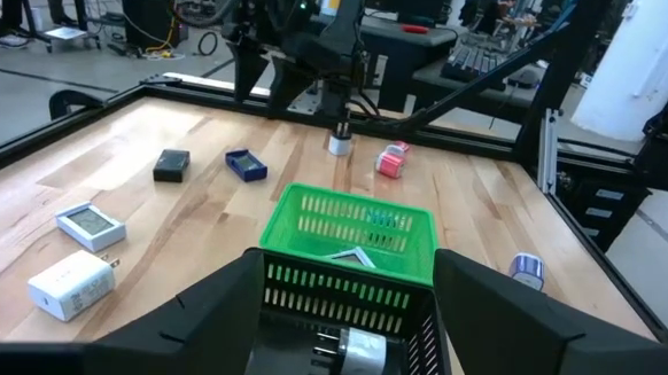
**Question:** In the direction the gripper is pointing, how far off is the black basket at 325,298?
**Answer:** Around 157 millimeters forward.

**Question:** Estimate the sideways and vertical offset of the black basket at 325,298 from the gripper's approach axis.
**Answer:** Shift 4 millimeters left and 121 millimeters down.

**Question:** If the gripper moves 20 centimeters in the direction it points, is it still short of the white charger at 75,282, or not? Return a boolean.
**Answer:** false

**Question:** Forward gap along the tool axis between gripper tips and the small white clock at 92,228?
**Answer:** Approx. 224 millimeters.

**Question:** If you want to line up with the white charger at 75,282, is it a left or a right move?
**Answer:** From what I can see, left.

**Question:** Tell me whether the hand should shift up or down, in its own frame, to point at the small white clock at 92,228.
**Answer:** Move down.

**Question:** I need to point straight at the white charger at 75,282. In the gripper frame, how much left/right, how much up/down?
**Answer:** Go 192 millimeters left and 97 millimeters down.

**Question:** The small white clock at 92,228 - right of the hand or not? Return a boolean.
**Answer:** false

